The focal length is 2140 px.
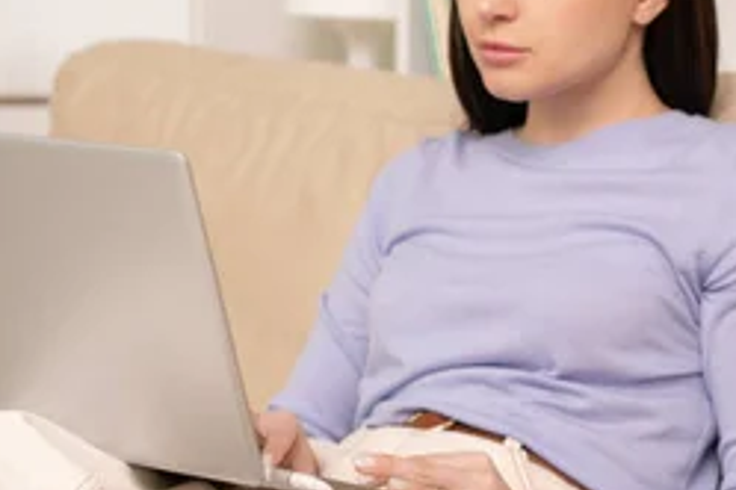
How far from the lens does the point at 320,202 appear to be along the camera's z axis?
2000 millimetres

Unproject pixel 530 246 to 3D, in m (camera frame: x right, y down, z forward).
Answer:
(0.12, 0.00, 1.64)

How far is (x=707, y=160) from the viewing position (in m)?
1.62

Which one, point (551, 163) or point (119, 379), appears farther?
point (551, 163)

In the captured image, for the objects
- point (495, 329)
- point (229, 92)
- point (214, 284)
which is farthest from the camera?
point (229, 92)

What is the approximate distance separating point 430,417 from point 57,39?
196 centimetres

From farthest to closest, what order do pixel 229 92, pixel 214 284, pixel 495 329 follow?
1. pixel 229 92
2. pixel 495 329
3. pixel 214 284

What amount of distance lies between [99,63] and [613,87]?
79cm

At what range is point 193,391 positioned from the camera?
1343 millimetres

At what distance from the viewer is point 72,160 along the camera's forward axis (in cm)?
131

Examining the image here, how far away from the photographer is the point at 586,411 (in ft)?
5.12

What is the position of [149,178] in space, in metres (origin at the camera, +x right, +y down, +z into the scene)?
(-0.13, -0.04, 1.28)

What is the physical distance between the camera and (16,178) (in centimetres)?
136

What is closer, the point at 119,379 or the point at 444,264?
the point at 119,379

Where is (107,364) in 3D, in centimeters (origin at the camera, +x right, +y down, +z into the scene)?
(-17, 8, 140)

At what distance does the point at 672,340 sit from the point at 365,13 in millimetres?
1256

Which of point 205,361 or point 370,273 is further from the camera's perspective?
point 370,273

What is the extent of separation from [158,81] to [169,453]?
0.90m

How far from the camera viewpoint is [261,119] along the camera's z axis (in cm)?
212

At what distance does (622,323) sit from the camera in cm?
157

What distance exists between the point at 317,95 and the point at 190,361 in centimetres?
81

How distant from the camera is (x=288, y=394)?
1768 mm

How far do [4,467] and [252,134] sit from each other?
0.81 metres
